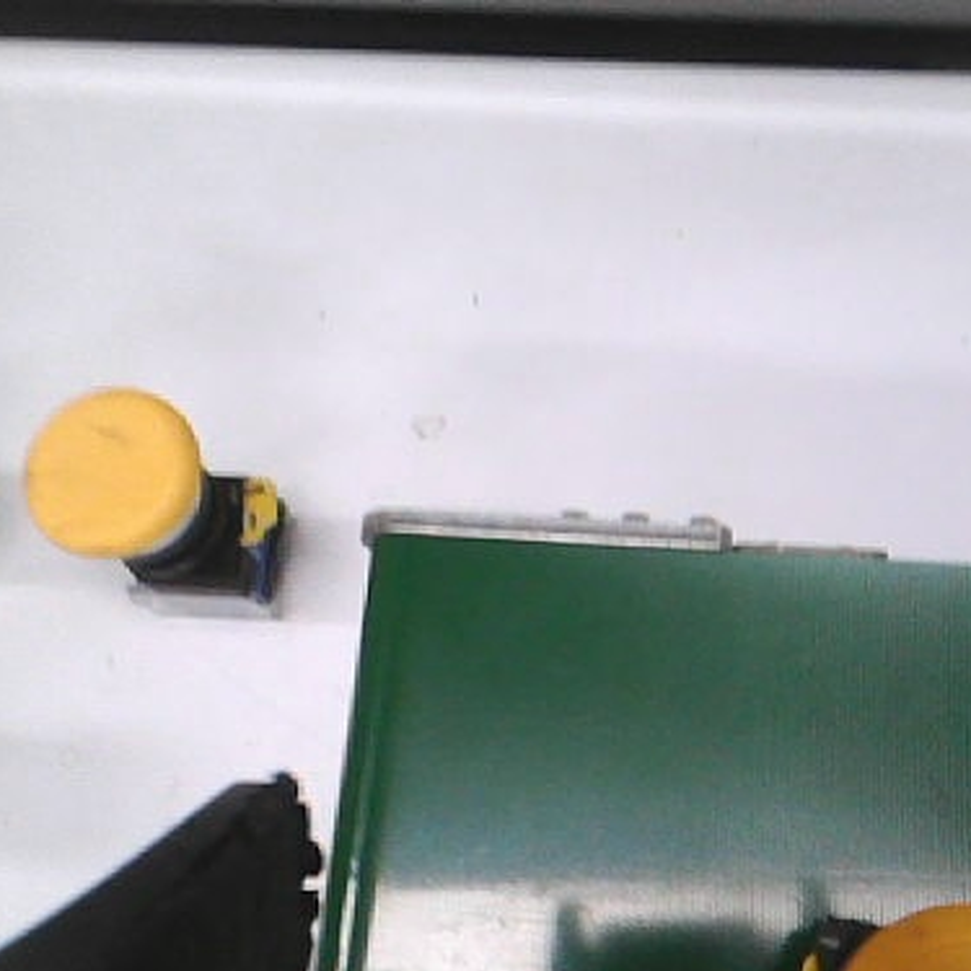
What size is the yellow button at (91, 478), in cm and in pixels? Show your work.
True size: about 3.7 cm
Edges: (28, 489), (201, 460)
Size in pixels = sqrt((201 - 28)^2 + (489 - 460)^2) = 175 px
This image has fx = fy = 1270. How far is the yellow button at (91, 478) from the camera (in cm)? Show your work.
Distance = focal length * true size / size in pixels = 1270 * 3.7 / 175 = 26.9 cm
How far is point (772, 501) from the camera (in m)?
0.34
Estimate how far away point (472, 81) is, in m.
0.39
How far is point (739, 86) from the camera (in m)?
0.38
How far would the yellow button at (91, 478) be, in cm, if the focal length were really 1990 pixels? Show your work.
Distance = focal length * true size / size in pixels = 1990 * 3.7 / 175 = 42.1 cm
